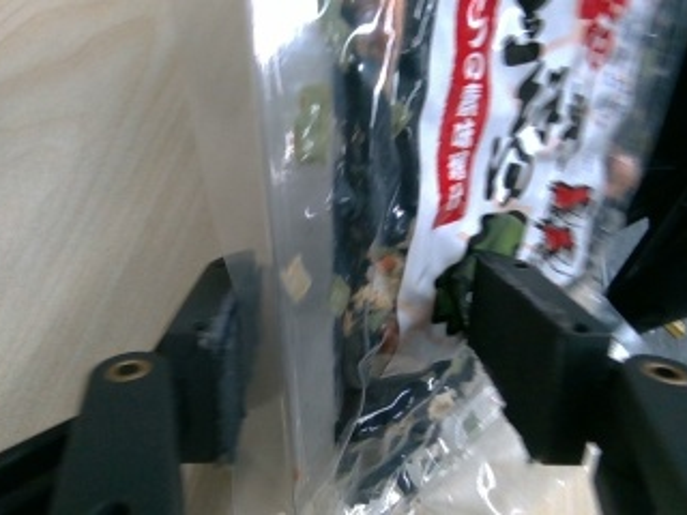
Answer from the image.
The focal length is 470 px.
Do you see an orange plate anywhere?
no
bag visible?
yes
